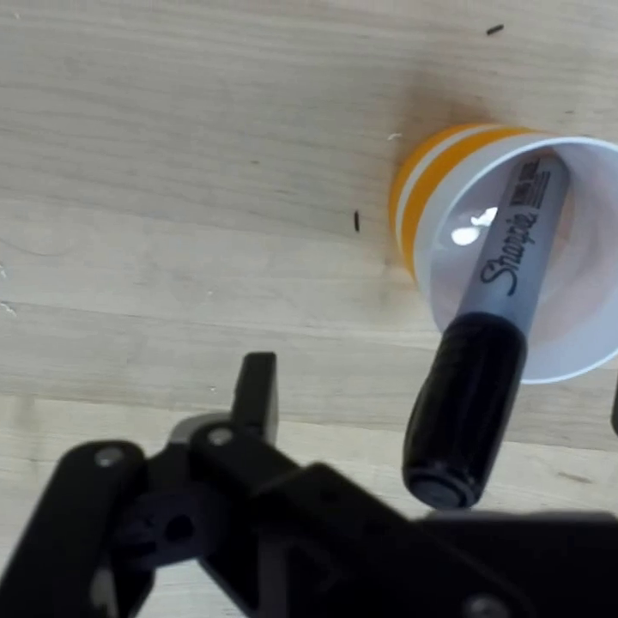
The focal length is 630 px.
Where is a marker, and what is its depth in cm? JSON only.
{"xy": [478, 361], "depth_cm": 15.8}
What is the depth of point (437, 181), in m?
0.191
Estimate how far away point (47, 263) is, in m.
0.247
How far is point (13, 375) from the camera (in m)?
0.262
